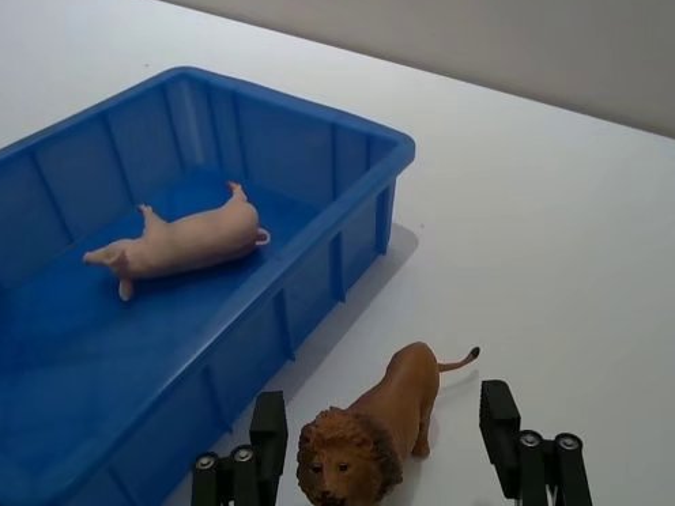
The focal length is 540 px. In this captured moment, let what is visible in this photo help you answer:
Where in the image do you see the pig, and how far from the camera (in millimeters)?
(195, 241), 287 millimeters

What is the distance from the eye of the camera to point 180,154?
14.40 inches

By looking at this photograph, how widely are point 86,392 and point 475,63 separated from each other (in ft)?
1.468

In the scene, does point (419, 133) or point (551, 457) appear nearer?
point (551, 457)

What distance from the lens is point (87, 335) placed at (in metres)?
0.275

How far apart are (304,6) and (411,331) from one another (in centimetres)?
41.2

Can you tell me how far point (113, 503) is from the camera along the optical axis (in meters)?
0.182

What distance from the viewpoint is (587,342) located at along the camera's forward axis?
27.2cm

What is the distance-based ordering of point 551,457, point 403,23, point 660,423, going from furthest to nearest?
point 403,23, point 660,423, point 551,457

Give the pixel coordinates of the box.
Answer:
(384,150)

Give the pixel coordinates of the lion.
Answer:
[370, 434]

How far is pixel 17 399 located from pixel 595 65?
0.502 meters

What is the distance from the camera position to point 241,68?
50.9 cm

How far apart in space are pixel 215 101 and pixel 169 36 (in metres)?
0.264

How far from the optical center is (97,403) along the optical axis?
24.8cm

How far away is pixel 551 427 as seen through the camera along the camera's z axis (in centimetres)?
23.5

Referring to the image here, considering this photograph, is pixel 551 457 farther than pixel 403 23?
No

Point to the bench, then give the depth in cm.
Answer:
[615, 253], 32.3 cm

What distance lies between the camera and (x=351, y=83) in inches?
19.25

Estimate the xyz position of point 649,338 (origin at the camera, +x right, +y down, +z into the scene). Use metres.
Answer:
(0.167, 0.046, 0.274)

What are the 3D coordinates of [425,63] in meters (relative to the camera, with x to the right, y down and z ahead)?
(0.089, -0.192, 0.539)
